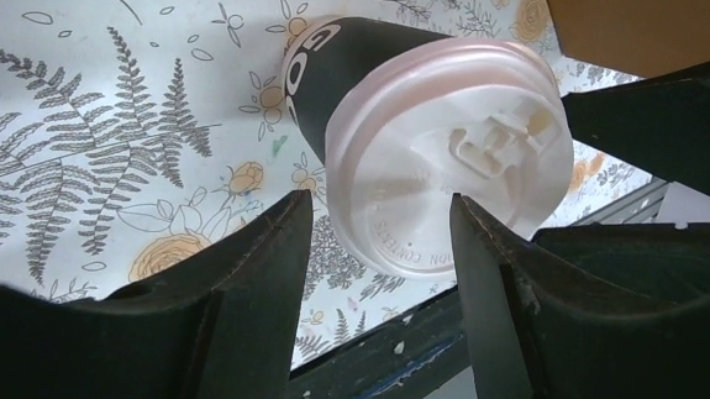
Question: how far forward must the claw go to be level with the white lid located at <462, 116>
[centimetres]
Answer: 1.9 centimetres.

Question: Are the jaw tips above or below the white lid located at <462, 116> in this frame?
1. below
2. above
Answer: 1

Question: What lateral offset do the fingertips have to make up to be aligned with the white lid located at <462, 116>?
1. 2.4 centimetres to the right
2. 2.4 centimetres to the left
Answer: 1

